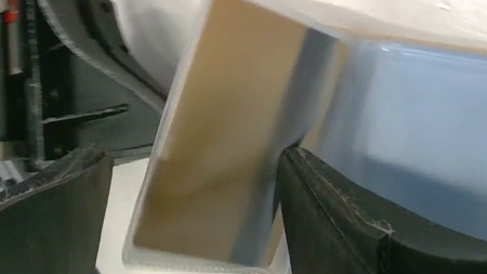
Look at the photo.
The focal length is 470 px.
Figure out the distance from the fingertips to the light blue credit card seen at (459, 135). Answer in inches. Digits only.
3.4

